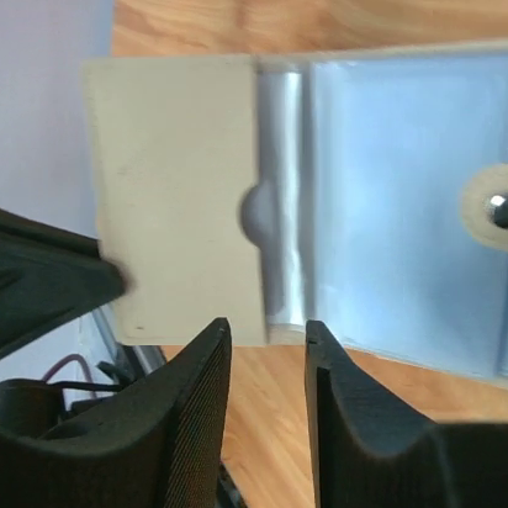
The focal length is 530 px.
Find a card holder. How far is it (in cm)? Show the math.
Position in the image: (300, 180)
Edge pixels: (347, 52), (363, 349)
Apparent size = √((363 − 347)² + (349 − 52)²) = 297 px
Real size ≈ 9.9 cm
Distance from the camera = focal length × real size ÷ apparent size = 530 × 9.9 ÷ 297 = 17.7 cm
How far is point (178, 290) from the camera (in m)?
0.194
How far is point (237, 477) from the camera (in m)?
0.342
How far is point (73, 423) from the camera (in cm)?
7.7
